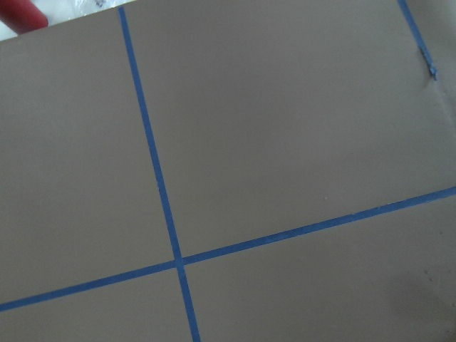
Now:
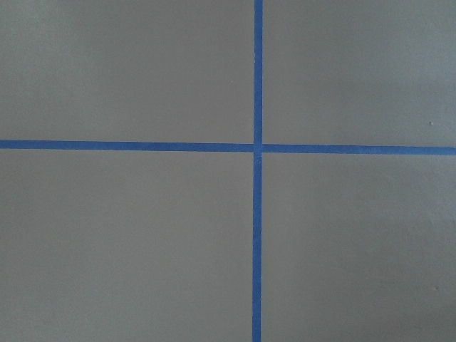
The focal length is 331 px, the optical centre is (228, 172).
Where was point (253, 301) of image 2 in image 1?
out of view
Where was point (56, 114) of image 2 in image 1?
[7, 279]
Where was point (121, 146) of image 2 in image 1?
[64, 292]
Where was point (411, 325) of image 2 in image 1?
out of view
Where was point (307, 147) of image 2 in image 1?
[221, 250]
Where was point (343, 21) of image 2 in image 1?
[225, 132]
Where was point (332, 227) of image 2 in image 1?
[262, 318]
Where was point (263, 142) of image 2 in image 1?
[183, 256]
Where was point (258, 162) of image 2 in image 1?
[183, 274]
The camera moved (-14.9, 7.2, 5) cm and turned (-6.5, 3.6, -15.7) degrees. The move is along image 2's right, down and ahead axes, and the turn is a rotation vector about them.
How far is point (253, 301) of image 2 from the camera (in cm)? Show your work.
Match in image 1: out of view, so can't triangulate
Estimated depth ≈ 37.5 cm
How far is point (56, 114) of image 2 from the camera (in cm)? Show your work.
Match in image 1: (7, 279)
Lens distortion: small
With the camera's turn undone = (7, 279) rotated by (6.5, -3.6, 15.7) degrees = (-36, 176)
Shift in x = -36 - 56 = -92 px
Pixels from centre = -36 - 228 = -264 px
Depth = (focal length * move right - pixels from centre * move ahead) / shift = (331 * (-14.9) - (-264) * 5) / (-92) = (-4931.9 - (-1320)) / (-92) = -3611.9 / (-92) = 39.3 cm
